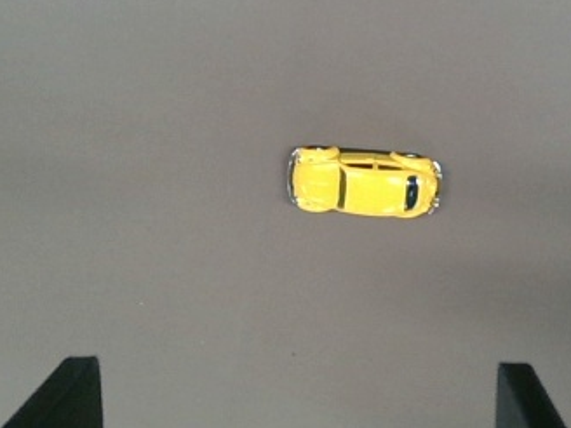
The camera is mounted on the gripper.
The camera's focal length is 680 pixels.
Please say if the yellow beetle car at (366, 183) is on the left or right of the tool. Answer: right
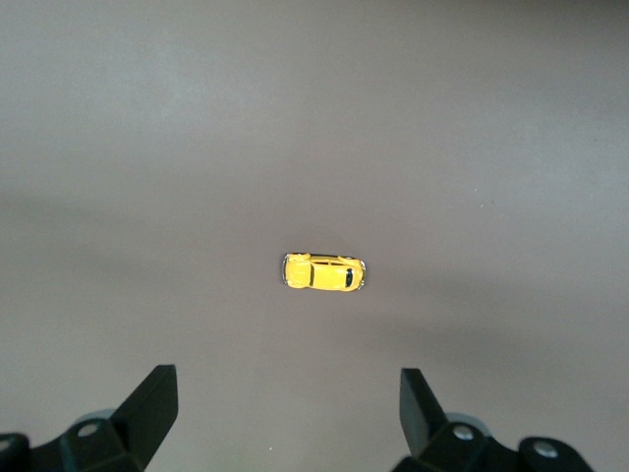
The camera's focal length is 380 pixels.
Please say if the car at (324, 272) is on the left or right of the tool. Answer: right
